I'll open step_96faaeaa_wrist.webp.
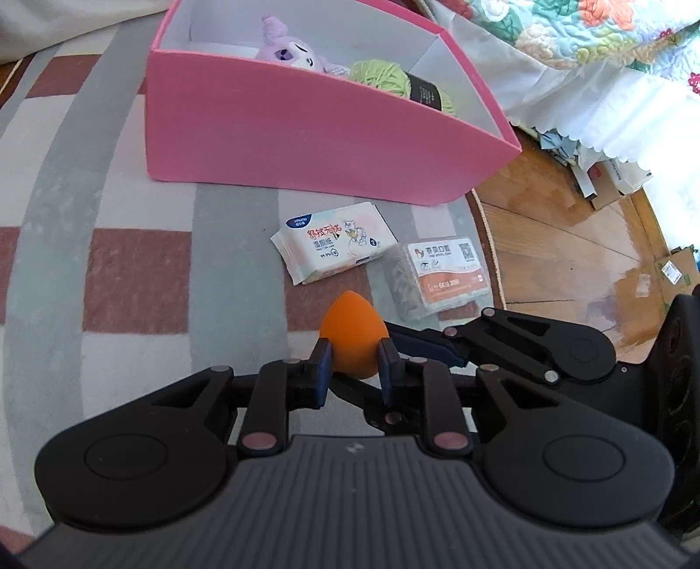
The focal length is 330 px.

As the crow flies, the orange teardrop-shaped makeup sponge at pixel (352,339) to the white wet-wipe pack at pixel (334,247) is 8.5 cm.
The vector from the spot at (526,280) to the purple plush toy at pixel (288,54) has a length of 37.6 cm.
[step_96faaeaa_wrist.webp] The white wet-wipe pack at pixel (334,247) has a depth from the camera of 22.3 cm.
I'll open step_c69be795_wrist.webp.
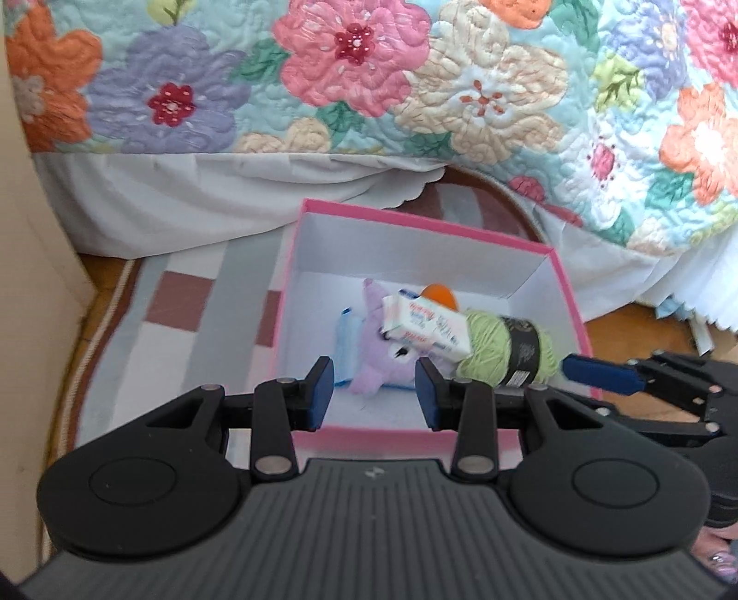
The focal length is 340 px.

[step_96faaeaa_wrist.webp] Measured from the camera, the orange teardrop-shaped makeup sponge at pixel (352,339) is 15.5 cm away.
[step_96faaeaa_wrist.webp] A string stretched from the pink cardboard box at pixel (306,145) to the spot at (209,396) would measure 17.2 cm.
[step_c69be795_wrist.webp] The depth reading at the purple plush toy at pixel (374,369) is 29.5 cm.
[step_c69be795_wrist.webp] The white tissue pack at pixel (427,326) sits 29.7 cm from the camera.
